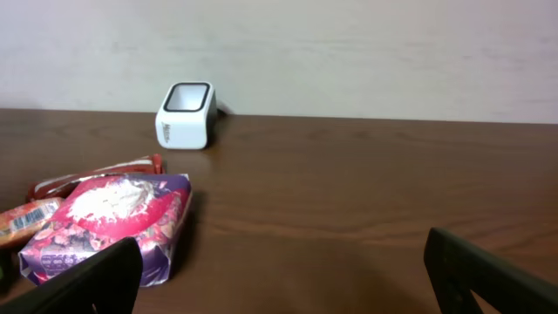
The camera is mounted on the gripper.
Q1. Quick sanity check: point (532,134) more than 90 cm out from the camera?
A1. no

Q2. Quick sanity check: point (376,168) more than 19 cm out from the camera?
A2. yes

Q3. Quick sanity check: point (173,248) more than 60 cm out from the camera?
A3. no

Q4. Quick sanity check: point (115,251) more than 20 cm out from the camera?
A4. no

